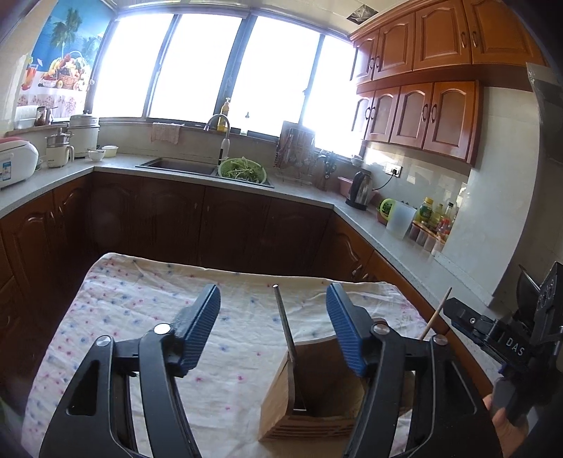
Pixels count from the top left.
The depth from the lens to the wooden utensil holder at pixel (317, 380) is 18 cm.
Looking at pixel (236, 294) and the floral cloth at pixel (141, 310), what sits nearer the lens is the floral cloth at pixel (141, 310).
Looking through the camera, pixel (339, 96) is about 161 cm away.
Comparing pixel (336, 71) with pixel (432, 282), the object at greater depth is pixel (336, 71).
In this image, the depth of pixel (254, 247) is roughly 125 cm.
